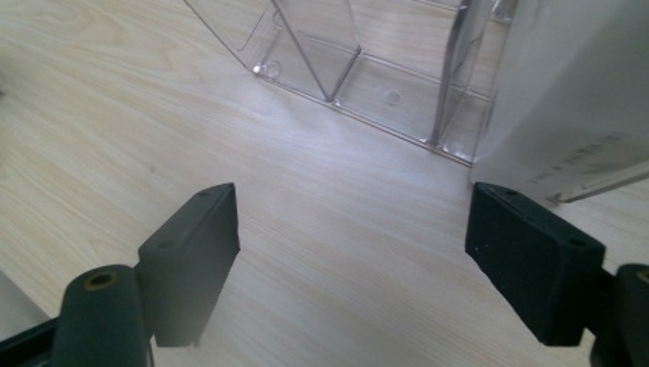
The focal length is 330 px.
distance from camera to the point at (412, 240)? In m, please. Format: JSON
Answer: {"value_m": 0.209}
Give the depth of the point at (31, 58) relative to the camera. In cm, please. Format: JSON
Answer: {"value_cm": 36.1}
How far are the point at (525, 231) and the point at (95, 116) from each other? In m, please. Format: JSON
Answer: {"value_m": 0.363}
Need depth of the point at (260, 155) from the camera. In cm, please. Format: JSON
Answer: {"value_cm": 25.3}
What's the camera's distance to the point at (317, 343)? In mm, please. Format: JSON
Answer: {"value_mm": 212}
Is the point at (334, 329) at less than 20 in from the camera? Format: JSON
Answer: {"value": true}
